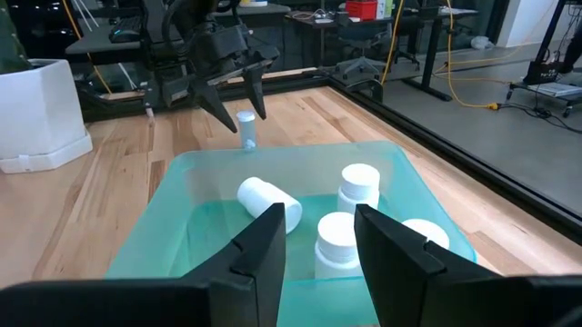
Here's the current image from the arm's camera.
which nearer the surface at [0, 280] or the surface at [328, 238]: The surface at [328, 238].
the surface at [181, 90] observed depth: 40.4 cm.
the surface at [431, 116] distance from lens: 251.9 cm.
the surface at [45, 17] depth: 273.6 cm.
